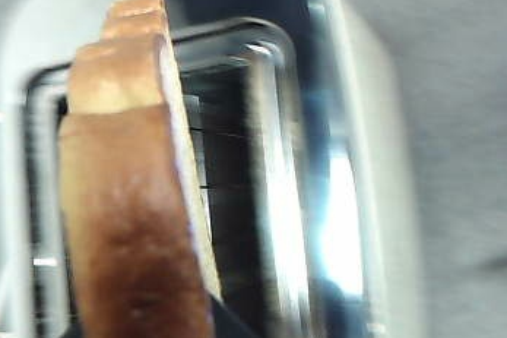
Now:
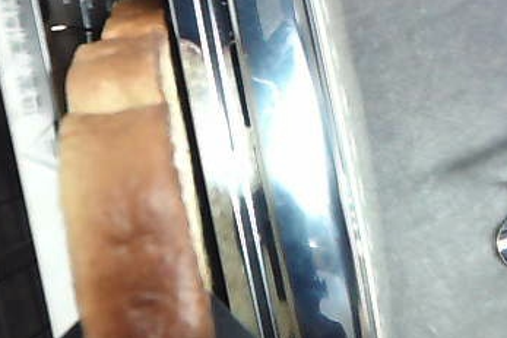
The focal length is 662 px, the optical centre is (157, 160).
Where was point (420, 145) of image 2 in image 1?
[466, 243]
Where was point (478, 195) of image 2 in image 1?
out of view
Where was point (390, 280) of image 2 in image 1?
out of view
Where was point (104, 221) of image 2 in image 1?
moved
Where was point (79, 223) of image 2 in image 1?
moved
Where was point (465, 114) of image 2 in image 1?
out of view
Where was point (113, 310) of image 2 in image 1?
moved
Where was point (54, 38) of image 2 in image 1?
hidden
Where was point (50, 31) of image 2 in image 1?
hidden
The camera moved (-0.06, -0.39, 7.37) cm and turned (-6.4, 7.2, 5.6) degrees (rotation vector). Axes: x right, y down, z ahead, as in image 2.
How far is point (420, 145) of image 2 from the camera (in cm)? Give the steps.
Same point in image 1: (466, 243)
Lens distortion: small
With the camera's turn undone = (466, 243) rotated by (6.4, -7.2, -5.6) degrees = (371, 142)
Shift in x = 371 - 420 = -49 px
Pixels from centre = 371 - 157 = 214 px
Depth = (focal length · move right - pixels from centre · move ahead) / shift = (662 · (-0.06) - 214 · 7.37) / (-49) = (-39.72 - 1577.18) / (-49) = -1616.9 / (-49) = 33.0 cm
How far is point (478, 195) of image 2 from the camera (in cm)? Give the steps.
Same point in image 1: out of view, so can't triangulate
Depth ≈ 31.6 cm
